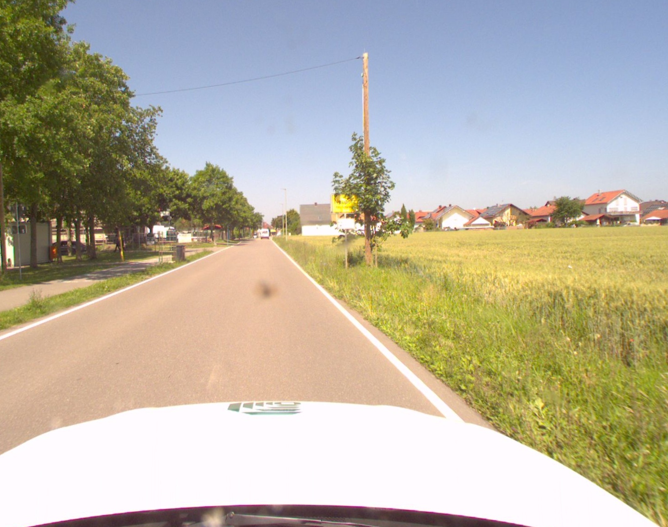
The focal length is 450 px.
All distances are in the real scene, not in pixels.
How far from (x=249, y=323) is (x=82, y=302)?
5.00 m

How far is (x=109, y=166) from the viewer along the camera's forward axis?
2976 centimetres

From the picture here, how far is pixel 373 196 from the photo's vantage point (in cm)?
1491

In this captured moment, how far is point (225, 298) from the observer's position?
1046cm

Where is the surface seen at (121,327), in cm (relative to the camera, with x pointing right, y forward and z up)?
(-357, 710, -106)

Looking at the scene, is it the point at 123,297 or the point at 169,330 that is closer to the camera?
the point at 169,330

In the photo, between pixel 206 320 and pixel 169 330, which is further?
pixel 206 320

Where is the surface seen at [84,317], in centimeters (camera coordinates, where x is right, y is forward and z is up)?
(-477, 796, -103)

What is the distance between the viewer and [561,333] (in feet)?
20.7

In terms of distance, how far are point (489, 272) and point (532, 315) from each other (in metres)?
3.17

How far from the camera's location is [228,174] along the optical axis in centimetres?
5717

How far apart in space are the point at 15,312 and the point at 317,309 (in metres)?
5.93

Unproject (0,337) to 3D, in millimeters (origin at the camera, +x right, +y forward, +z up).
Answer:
(-5122, 6239, -1146)

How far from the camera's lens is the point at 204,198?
5773 cm

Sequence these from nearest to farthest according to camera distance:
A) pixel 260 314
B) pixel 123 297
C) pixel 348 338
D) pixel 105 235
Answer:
pixel 348 338 < pixel 260 314 < pixel 123 297 < pixel 105 235

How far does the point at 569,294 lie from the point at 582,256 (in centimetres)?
1234

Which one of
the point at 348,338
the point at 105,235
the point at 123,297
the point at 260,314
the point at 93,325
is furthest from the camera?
the point at 105,235

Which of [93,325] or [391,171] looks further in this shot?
[391,171]

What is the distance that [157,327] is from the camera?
7.20 m

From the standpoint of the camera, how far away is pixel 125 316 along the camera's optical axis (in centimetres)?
802

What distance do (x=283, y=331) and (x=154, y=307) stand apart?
370 centimetres

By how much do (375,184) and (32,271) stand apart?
19.0 metres

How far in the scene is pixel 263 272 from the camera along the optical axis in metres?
17.5
